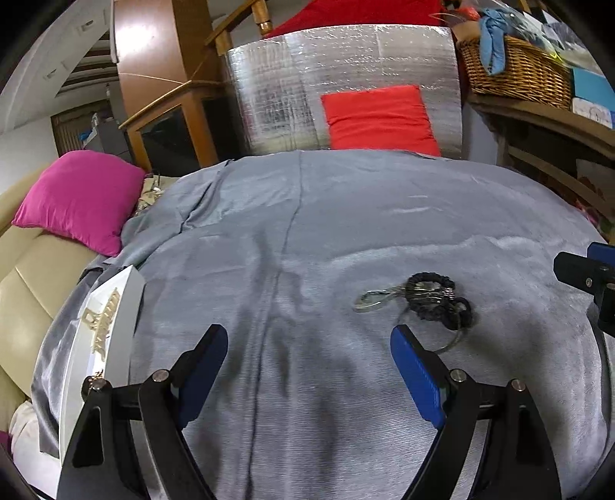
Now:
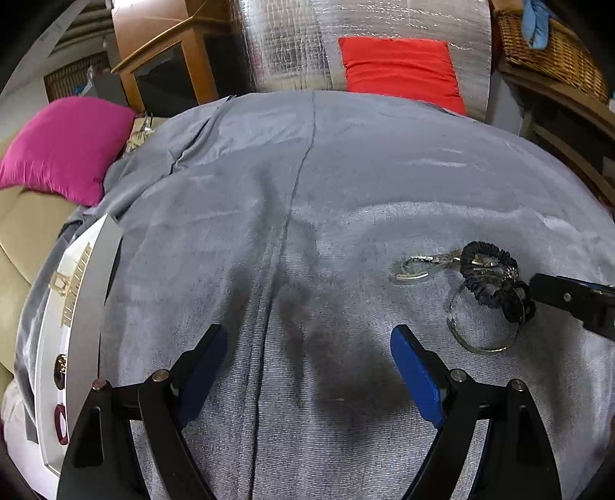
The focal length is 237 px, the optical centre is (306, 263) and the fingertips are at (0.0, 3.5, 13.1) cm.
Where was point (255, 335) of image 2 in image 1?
[255, 353]
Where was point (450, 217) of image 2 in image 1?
[406, 257]
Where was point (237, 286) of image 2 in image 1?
[242, 319]
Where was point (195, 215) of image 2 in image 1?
[207, 270]
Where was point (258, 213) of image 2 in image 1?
[256, 267]
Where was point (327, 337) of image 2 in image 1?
[307, 351]
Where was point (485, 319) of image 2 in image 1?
[427, 330]
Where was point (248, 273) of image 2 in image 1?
[249, 310]
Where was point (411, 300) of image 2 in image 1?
[367, 322]
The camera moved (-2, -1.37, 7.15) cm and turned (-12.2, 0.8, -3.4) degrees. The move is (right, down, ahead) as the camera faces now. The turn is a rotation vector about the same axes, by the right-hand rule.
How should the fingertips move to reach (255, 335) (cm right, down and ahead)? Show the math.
Match in image 1: (255, 353)
Lens distortion: too large to triangulate
Depth ≈ 14.9 cm
Right of the camera ≈ -3.3 cm
Down from the camera ≈ 4.8 cm
From the fingertips = (right, down, depth) - fingertips = (-3.3, 4.8, 14.9) - (0.0, 3.5, 13.1) = (-3.3, 1.3, 1.8) cm
Would the fingertips close on that exact spot? maybe
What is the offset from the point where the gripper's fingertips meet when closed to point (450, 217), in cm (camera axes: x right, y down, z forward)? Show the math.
Match in image 1: (406, 257)
Lens distortion: too large to triangulate
Depth ≈ 20.0 cm
Right of the camera ≈ 14.4 cm
Down from the camera ≈ -4.6 cm
From the fingertips = (right, down, depth) - fingertips = (14.4, -4.6, 20.0) - (0.0, 3.5, 13.1) = (14.4, -8.1, 6.9) cm
Would the fingertips close on that exact spot? no
